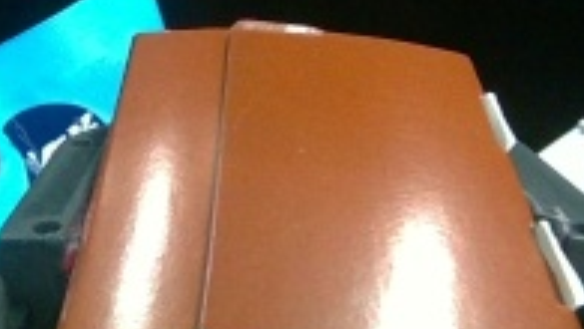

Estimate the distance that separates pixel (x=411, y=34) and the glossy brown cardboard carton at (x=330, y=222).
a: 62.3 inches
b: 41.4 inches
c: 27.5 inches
b
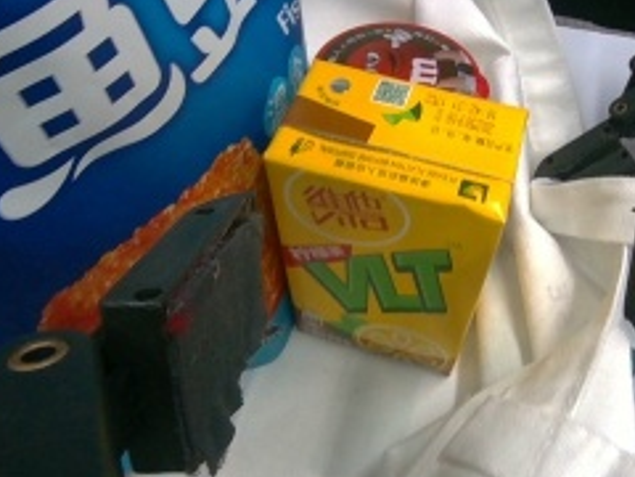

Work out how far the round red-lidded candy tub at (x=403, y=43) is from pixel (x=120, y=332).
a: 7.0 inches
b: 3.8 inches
a
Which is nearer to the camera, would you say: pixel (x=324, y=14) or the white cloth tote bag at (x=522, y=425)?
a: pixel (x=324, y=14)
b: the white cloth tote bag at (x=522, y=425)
b
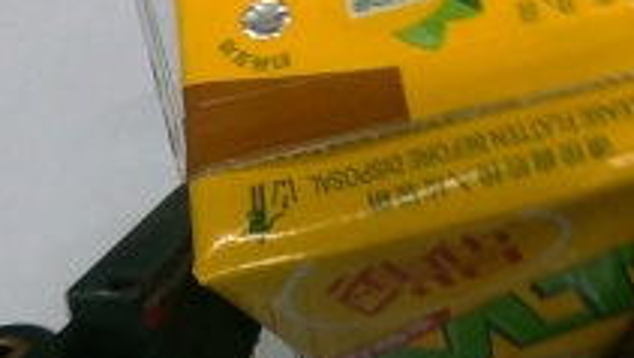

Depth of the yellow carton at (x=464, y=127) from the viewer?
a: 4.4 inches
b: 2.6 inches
b
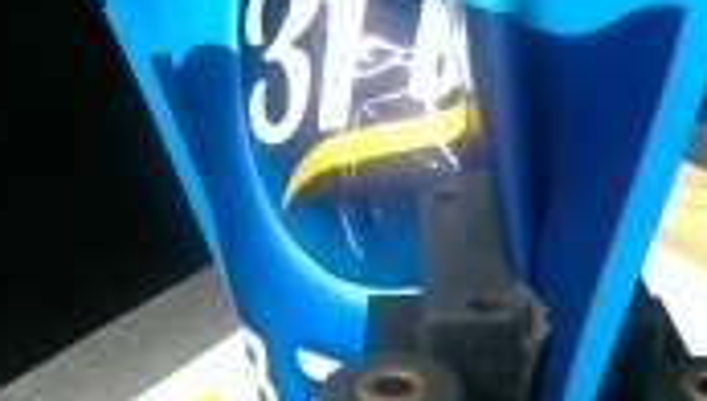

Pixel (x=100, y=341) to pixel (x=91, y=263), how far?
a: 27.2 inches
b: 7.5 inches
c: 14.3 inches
c
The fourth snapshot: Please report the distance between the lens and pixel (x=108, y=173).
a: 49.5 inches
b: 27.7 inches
a
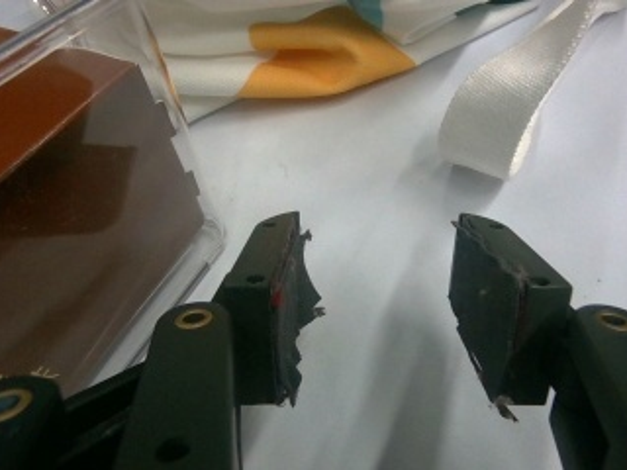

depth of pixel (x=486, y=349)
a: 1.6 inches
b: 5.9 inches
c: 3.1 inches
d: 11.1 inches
c
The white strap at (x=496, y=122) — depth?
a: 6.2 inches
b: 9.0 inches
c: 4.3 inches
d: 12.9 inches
c
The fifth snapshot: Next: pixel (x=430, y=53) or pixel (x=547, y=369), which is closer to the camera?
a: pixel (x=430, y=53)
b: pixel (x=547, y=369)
b
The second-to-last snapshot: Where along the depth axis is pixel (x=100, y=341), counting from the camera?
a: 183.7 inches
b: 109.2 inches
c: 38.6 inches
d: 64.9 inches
d
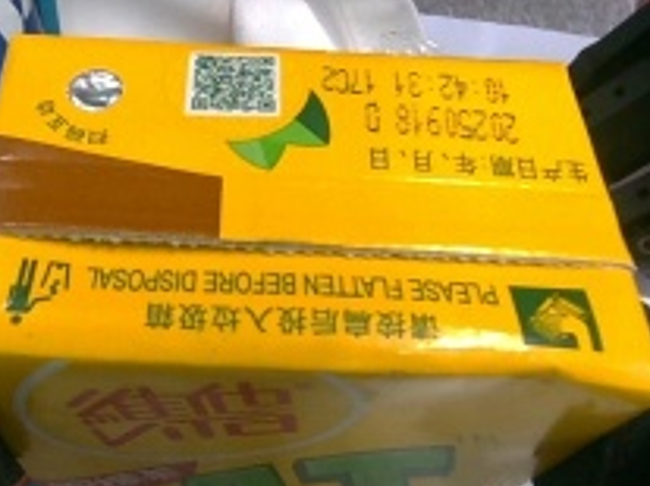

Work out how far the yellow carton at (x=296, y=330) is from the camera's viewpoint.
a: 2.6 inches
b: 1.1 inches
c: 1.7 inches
a
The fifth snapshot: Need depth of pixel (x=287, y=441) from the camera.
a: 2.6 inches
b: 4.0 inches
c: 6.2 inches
b
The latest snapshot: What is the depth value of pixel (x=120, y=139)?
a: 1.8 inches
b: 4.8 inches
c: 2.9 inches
c
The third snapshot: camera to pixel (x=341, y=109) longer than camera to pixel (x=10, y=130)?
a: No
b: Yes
a
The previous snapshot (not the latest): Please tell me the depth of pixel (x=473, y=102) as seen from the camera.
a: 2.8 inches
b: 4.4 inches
b
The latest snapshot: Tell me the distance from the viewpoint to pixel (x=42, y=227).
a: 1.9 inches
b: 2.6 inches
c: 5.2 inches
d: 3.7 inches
b
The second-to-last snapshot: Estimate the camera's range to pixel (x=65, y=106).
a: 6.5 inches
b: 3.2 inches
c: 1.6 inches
b
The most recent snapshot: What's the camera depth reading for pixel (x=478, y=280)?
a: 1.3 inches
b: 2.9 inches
b
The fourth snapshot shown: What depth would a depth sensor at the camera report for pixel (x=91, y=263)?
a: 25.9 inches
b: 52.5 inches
b
